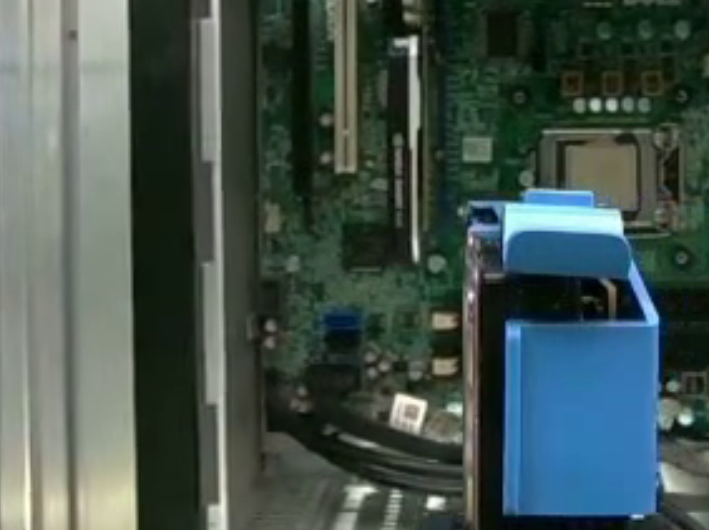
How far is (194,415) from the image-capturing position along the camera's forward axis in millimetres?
320

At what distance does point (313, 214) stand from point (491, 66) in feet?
0.350

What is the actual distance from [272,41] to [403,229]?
4.93 inches

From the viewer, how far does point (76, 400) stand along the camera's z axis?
511 millimetres

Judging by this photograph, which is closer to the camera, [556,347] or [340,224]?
[556,347]

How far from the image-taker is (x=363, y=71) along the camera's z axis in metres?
0.450

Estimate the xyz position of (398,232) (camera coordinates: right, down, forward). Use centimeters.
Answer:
(1.8, -1.3, 39.2)

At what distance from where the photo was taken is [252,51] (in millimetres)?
456

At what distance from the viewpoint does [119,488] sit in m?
0.510

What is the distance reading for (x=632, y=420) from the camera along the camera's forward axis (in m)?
0.125

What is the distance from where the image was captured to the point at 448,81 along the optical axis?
0.450 meters

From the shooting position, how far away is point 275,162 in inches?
18.26

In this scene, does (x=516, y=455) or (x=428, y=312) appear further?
(x=428, y=312)

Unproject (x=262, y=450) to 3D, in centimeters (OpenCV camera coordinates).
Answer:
(-4.1, 8.6, 48.8)

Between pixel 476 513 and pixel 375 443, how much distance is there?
270 millimetres

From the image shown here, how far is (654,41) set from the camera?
43.6cm

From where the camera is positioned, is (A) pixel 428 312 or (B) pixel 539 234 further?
(A) pixel 428 312

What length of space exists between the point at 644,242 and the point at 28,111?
30.0 centimetres

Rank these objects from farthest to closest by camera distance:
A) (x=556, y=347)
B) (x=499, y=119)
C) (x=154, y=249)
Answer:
(x=499, y=119) > (x=154, y=249) > (x=556, y=347)

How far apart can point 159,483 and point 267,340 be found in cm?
14.8

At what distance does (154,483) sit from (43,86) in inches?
9.70

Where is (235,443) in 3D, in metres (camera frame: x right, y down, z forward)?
(-0.049, 0.074, 0.438)

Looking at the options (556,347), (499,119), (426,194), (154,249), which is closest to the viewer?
(556,347)
